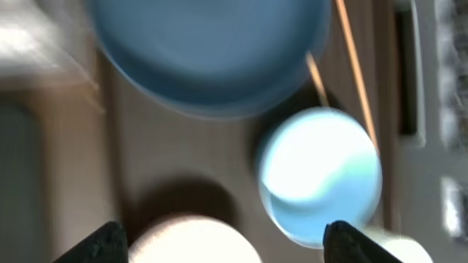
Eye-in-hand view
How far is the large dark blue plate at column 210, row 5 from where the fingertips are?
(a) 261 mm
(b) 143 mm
(a) 261 mm
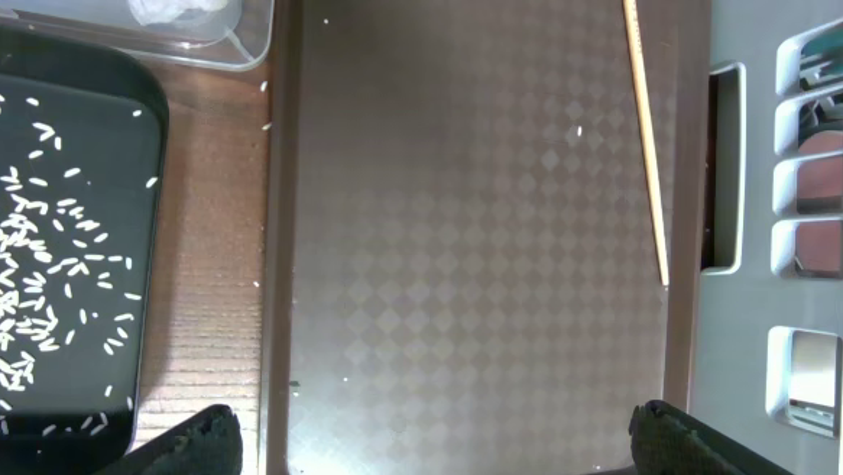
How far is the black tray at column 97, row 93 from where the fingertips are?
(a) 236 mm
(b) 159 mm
(a) 236 mm
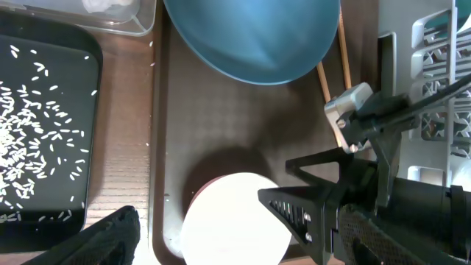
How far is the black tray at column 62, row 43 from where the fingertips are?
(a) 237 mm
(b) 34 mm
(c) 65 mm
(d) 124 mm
(a) 237 mm
